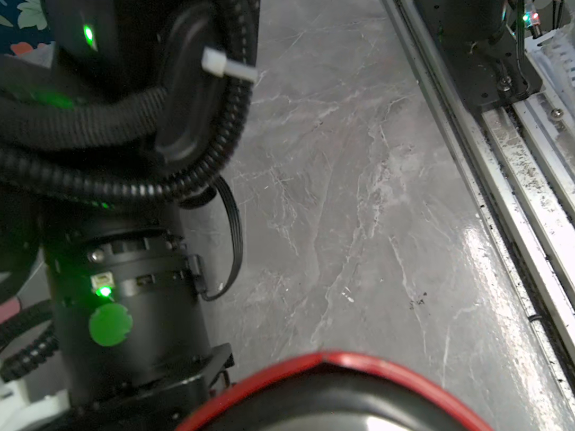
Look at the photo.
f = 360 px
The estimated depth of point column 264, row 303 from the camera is 30.3 centimeters.
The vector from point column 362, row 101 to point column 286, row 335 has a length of 23.7 centimeters.
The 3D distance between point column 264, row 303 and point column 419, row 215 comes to 15.0 centimeters.
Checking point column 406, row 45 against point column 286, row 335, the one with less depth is point column 286, row 335.
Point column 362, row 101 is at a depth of 37.5 centimeters.
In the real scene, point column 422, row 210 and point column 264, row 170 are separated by 16.4 centimeters, point to point.
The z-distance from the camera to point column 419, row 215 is 29.5 centimeters.
